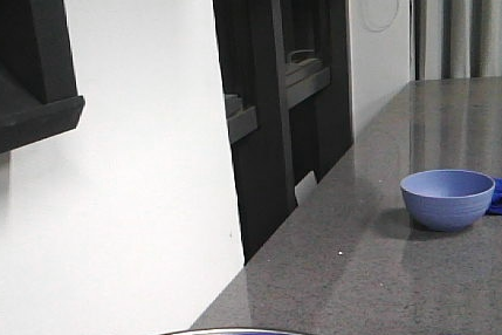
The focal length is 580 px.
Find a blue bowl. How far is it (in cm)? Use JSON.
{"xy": [445, 199], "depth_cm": 87.1}
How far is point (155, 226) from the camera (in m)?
0.63
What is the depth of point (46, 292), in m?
0.48
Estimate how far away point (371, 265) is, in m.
0.83
